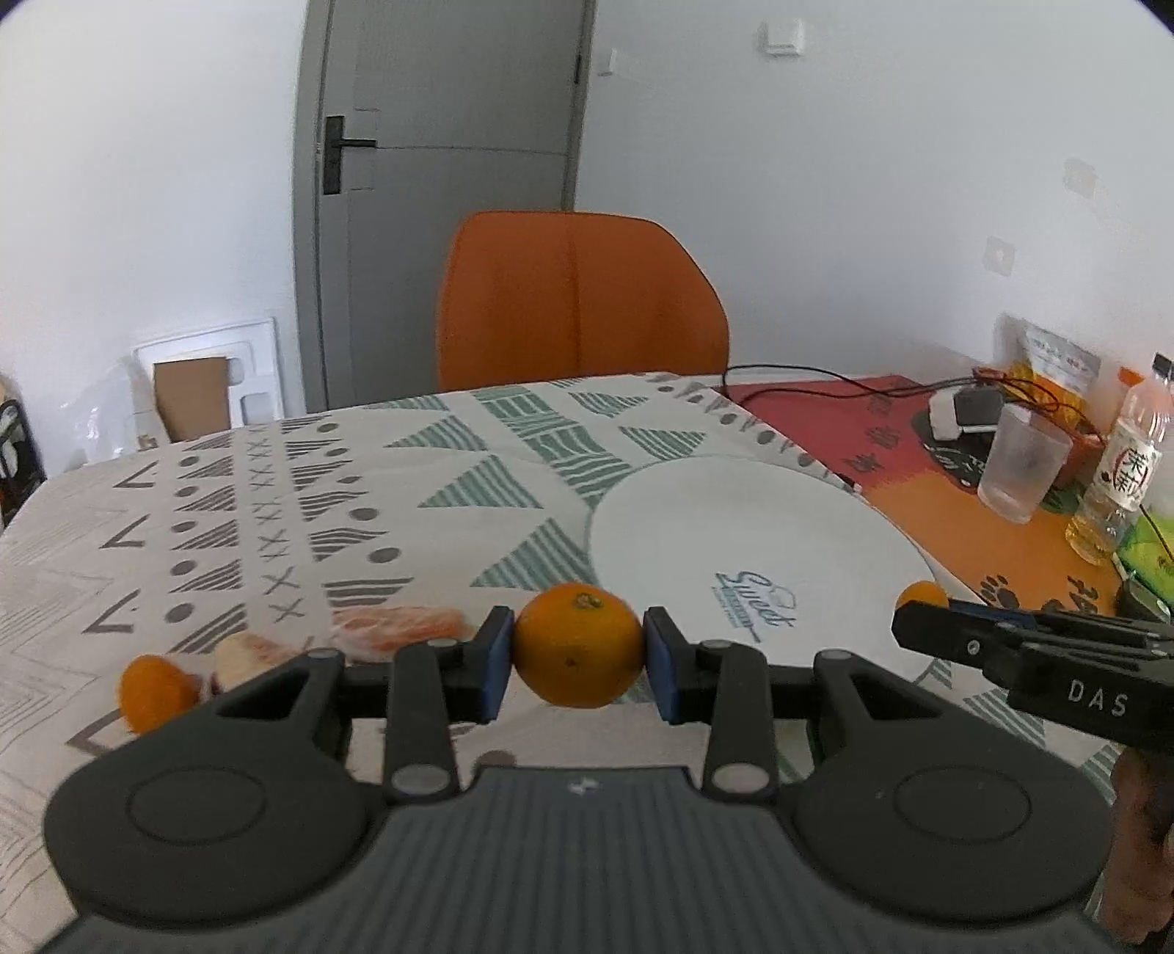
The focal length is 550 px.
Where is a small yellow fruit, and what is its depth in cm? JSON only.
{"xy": [577, 637], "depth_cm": 12.9}
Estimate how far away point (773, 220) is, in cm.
97.6
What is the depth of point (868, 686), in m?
0.083
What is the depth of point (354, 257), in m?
1.377
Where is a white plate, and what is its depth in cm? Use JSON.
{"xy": [768, 558], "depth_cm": 32.5}
